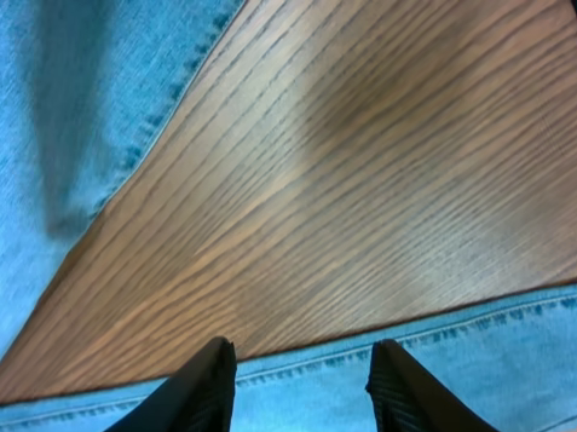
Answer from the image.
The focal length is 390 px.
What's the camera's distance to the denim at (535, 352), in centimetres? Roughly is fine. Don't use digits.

twenty-eight centimetres

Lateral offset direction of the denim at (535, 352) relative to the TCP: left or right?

right

